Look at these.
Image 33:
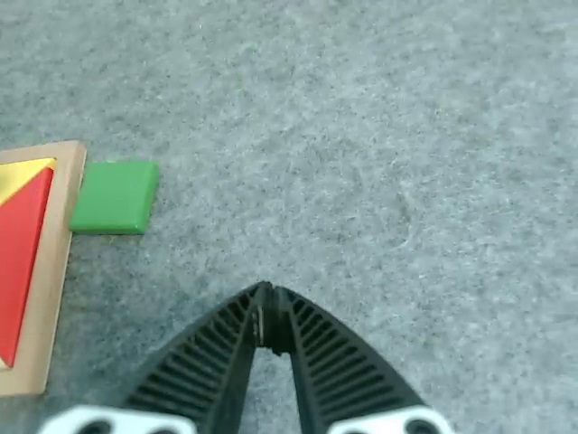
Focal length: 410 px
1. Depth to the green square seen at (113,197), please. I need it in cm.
Looks like 19.2 cm.
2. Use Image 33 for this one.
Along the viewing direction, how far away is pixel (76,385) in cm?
Roughly 16.5 cm from the viewpoint.
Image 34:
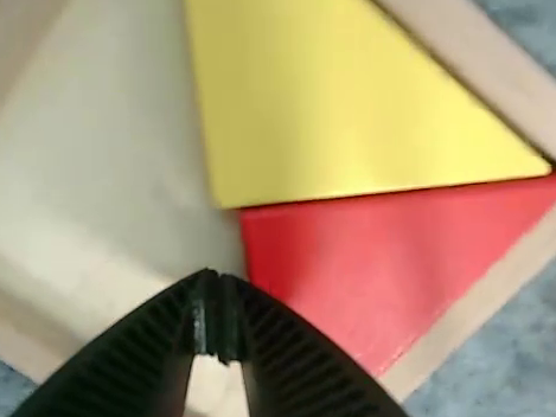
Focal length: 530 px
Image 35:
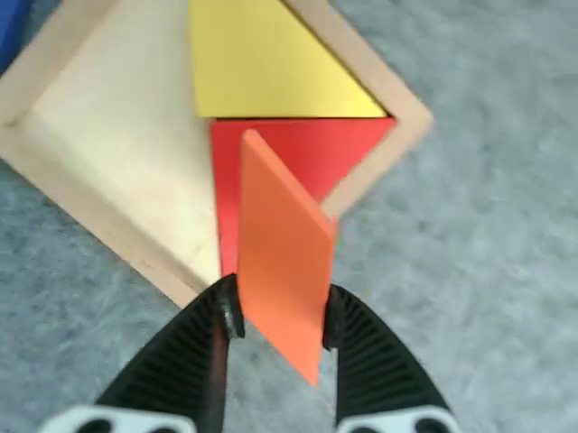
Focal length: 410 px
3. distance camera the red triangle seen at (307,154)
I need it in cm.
That's 15.2 cm.
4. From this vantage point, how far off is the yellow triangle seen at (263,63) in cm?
About 14.5 cm from the camera.
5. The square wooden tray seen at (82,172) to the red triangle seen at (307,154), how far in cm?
About 8.7 cm apart.
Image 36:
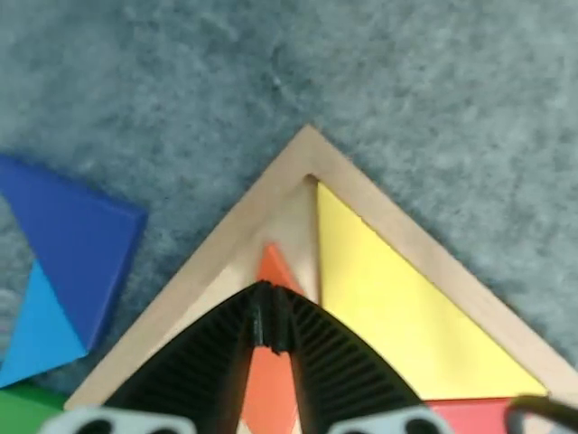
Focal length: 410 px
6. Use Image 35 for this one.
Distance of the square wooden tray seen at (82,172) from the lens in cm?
15.7 cm from the camera.
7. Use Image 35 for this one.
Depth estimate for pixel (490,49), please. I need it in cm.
15.7 cm from the camera.
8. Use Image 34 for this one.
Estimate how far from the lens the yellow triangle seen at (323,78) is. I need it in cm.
Maybe 10.2 cm.
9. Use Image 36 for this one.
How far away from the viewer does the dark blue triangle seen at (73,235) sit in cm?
The camera is 12.1 cm from the dark blue triangle seen at (73,235).
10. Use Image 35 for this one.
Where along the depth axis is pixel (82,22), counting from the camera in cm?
Its depth is about 14.2 cm.
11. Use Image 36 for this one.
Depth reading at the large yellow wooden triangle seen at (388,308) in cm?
Estimated at 12.3 cm.
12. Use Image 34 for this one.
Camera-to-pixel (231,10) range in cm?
The depth is 9.8 cm.
